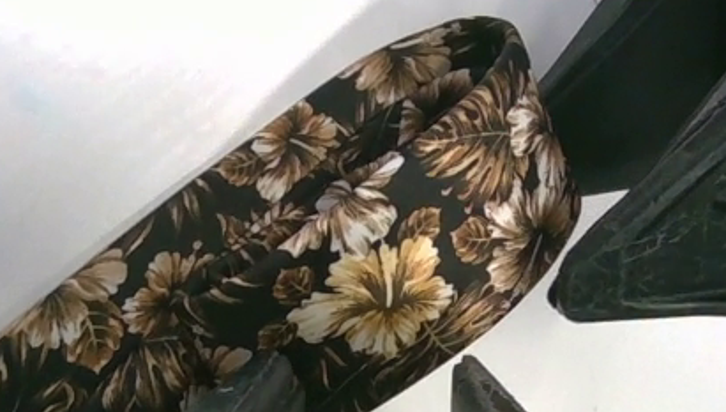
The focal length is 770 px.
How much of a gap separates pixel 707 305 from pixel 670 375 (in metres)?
0.143

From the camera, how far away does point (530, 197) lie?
15.8 centimetres

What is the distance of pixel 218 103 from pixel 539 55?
0.116m

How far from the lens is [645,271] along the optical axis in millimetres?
148

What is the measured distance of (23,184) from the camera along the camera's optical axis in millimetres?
143

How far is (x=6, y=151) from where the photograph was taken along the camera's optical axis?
14.2cm

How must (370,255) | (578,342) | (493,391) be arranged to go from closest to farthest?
(493,391)
(370,255)
(578,342)

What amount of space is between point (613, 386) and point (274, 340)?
0.511 feet

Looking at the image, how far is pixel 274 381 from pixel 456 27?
0.102 metres

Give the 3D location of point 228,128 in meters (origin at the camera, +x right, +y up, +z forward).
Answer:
(-0.029, 0.017, 0.171)

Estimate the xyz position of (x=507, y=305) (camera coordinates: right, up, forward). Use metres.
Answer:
(0.030, -0.021, 0.156)

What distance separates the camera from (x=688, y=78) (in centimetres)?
21.3

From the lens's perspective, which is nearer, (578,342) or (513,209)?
(513,209)

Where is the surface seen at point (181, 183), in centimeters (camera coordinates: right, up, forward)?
(-3.8, 0.4, 16.3)

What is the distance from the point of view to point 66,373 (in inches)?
5.38

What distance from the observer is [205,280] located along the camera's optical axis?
5.76 inches

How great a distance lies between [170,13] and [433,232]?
0.236 feet

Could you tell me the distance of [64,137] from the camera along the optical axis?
5.86 inches

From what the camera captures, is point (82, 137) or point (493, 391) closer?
point (493, 391)

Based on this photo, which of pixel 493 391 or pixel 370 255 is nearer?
pixel 493 391

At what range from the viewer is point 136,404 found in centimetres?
14.0

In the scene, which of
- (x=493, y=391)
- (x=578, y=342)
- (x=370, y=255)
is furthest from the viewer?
(x=578, y=342)
